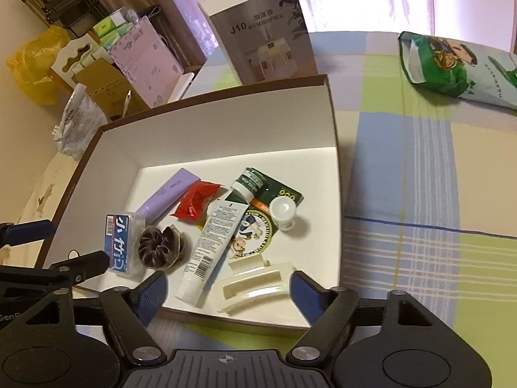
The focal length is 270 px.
[request] Depth to the dark scrunchie, please.
[reply] 32.1 centimeters
[request] Please compare the blue floss case and the cream hair clip and say which is nearer to the camera.
[reply] the cream hair clip
[request] How wide does the white tube measure?
[reply] 3.4 centimeters
[request] How far back from the lens is the white tube?
[reply] 31.2 centimeters
